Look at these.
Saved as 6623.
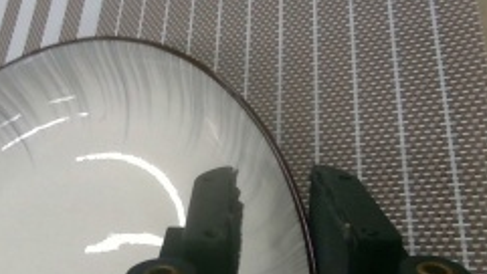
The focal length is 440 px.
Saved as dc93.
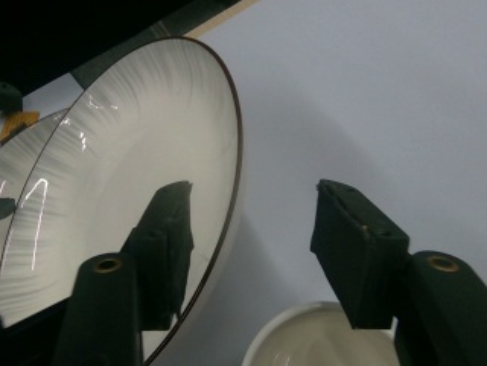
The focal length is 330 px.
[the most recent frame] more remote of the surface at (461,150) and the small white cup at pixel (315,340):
surface at (461,150)
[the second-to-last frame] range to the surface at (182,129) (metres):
0.135
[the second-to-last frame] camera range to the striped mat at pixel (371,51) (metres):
0.150
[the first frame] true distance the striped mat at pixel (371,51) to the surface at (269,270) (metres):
0.089
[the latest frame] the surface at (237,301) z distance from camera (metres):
0.189
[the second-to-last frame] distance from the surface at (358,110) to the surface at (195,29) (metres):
0.078
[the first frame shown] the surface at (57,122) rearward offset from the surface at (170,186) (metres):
0.023
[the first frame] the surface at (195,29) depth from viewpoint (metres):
0.182
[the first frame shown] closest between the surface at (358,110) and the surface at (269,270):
surface at (269,270)
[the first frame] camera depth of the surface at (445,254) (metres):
0.116
